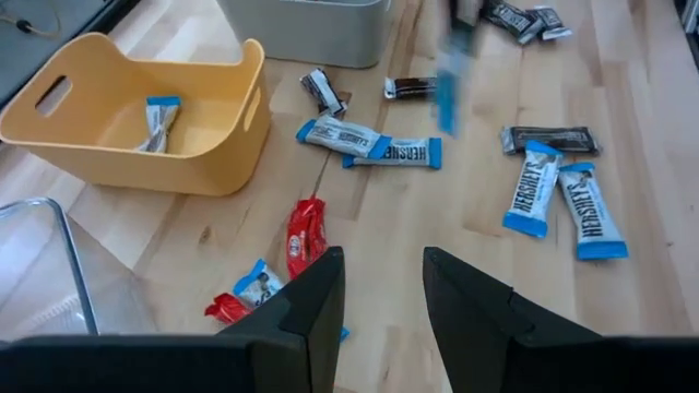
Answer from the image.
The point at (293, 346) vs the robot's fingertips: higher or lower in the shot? Lower.
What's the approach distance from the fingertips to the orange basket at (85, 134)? 258 millimetres.
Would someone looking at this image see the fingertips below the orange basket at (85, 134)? Yes.
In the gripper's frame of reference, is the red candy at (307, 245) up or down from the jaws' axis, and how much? Down by 76 millimetres.
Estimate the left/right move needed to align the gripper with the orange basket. Left by 281 millimetres.
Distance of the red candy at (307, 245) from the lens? 283 millimetres.
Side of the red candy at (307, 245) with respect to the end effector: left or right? Left.
